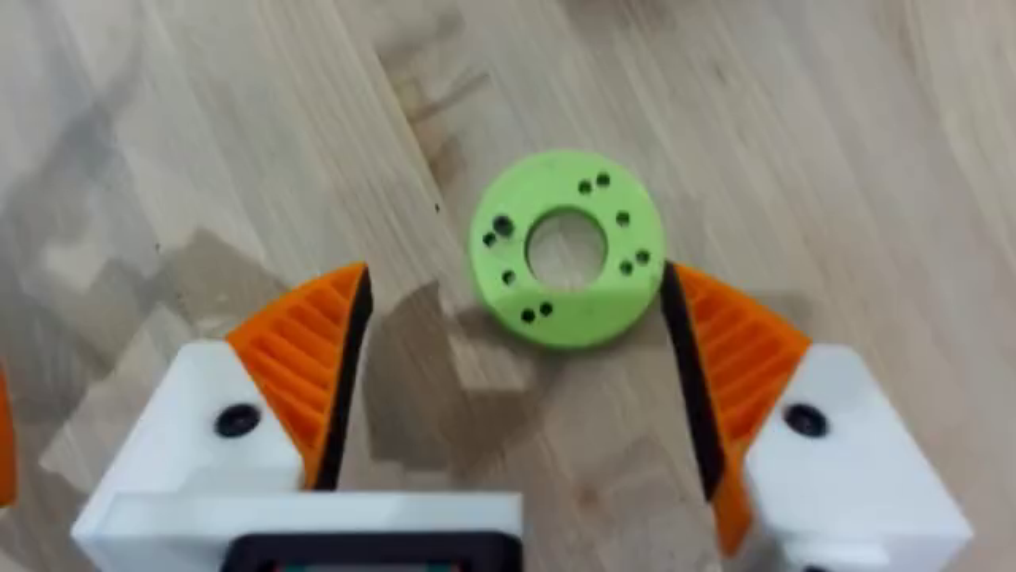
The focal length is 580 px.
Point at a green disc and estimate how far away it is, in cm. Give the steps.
Pixel: (567, 247)
Edge pixels: (566, 151), (566, 347)
Size in pixels = 347 − 151 = 196 px
Real size ≈ 8.9 cm
Distance from the camera = focal length × real size / size in pixels = 580 × 8.9 / 196 = 26.3 cm
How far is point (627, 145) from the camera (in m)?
0.284
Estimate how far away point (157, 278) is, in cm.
28.8
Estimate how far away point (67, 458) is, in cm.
28.1
